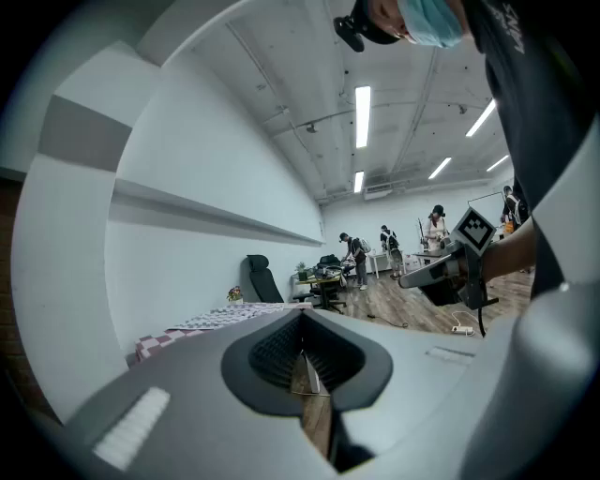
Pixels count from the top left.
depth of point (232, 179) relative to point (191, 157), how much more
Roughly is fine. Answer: 0.39 metres
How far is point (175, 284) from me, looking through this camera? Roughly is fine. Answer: 0.65 metres
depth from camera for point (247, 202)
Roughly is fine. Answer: 1.25 metres
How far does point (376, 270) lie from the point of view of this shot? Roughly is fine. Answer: 4.12 metres
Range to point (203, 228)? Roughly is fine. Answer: 0.93 metres
